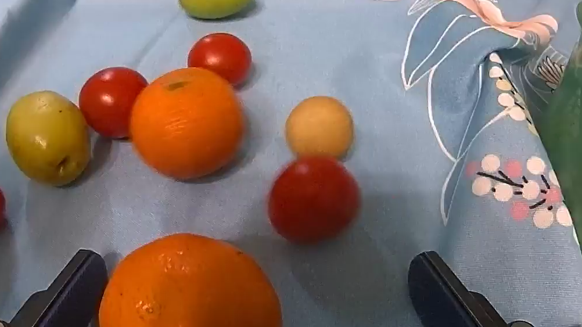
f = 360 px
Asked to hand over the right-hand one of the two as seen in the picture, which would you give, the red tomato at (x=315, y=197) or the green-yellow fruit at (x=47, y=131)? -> the red tomato
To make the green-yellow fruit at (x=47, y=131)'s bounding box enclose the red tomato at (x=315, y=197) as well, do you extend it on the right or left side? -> right
